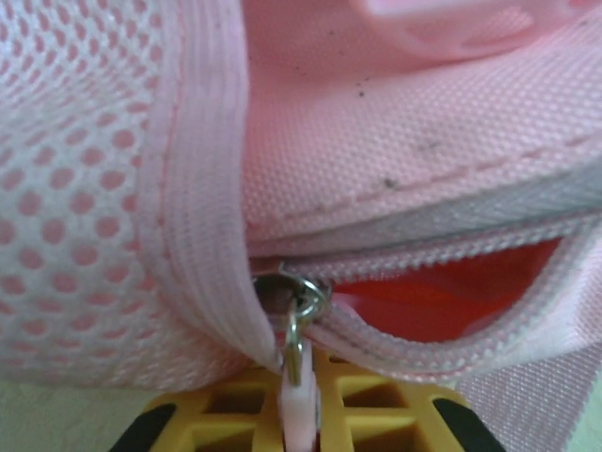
**Question:** Could you check if the spot at pixel (198, 391) is closer to the camera than 3.3 centimeters? Return a boolean.
**Answer:** False

**Question:** The spot at pixel (205, 58) — depth in cm? Number only.
**Answer:** 5.8

**Question:** Find the real distance, not the image one, between the spot at pixel (198, 391) and the spot at pixel (316, 250). I need it in cm. Number only.
**Answer:** 3.5

**Question:** Need depth of the spot at pixel (179, 156) from the camera. I need it in cm. Number only.
**Answer:** 5.4

